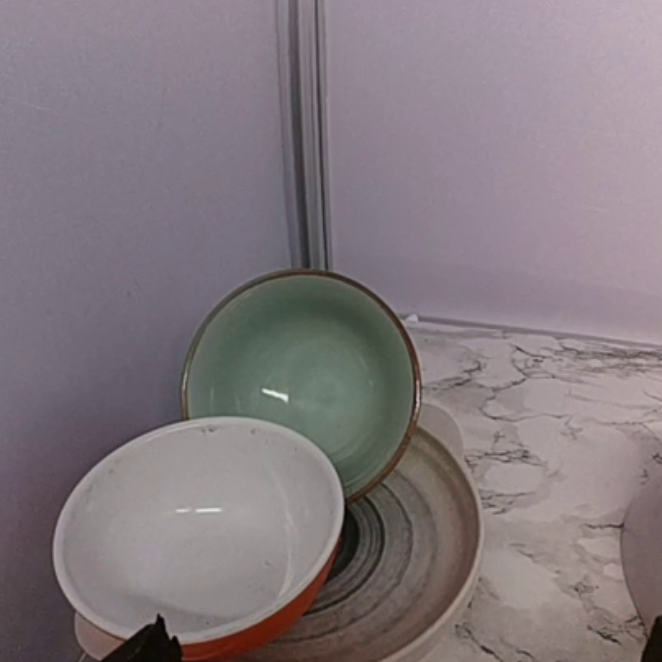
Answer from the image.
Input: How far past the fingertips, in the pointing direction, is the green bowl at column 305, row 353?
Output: 8.1 inches
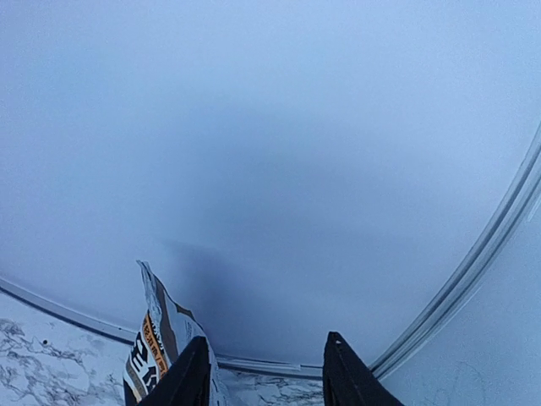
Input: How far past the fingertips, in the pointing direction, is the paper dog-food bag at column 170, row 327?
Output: 3.6 inches
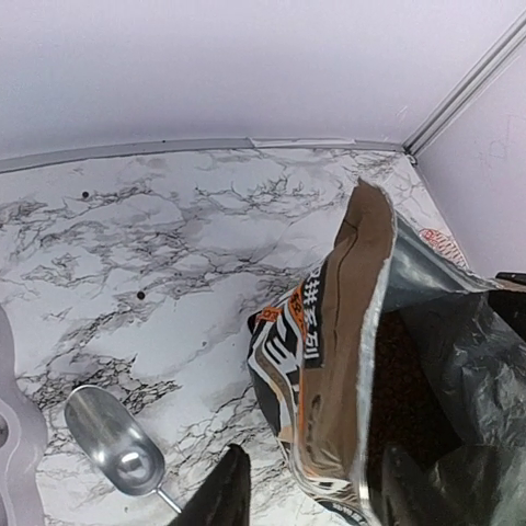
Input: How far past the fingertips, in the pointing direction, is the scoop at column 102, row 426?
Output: 5.1 inches
